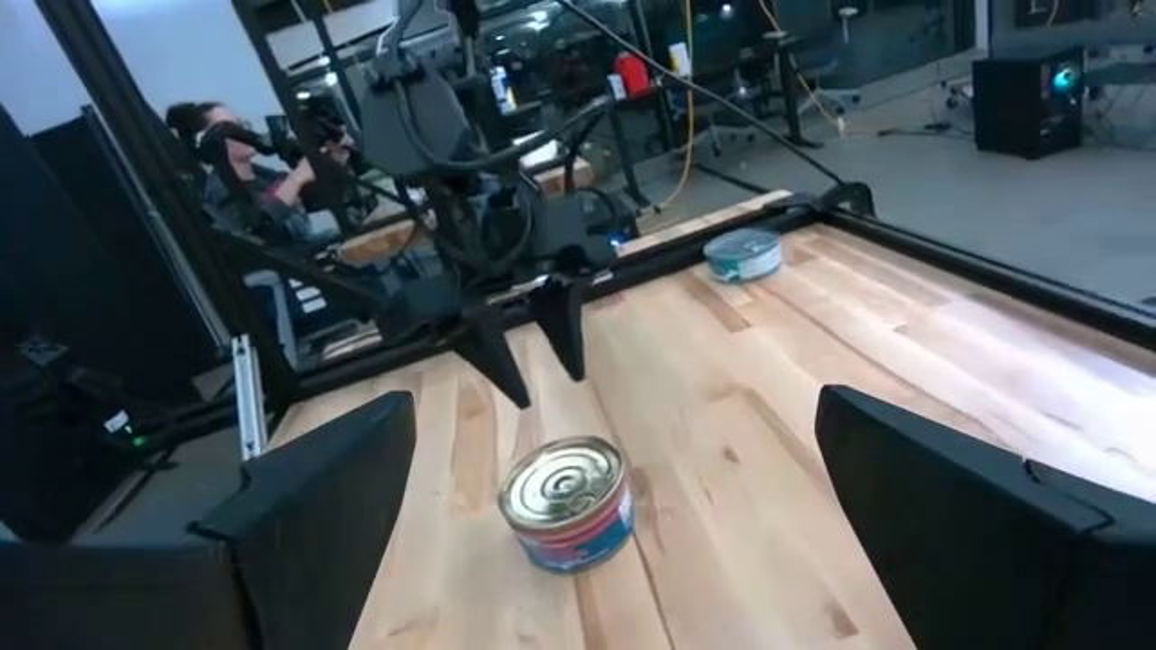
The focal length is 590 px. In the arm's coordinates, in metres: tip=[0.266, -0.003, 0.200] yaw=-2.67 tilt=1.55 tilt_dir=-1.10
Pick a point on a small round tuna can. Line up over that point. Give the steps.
Small round tuna can: pixel (564, 497)
Going straight down, the gripper lands: below the image
Error right in the image ≈ -0.076 m
Error up in the image ≈ 0.206 m
Image right, in the arm's axes = (cos(yaw), sin(yaw)) = (cos(-2.67), sin(-2.67)) = (-0.891, -0.454)
Image up, in the arm's axes = (-sin(yaw), cos(yaw)) = (0.454, -0.891)
Move = error right × image right + error up × image up = -0.076 × (-0.891, -0.454) + 0.206 × (0.454, -0.891) = (0.161, -0.149) m
New position = tip + move = (0.266, -0.003) + (0.161, -0.149) = (0.427, -0.152) m
Length of the move = √(0.161² + (-0.149)²) = 0.219 m
Lined up already (within 0.02 m)? 0.219 ≥ 0.02, so no
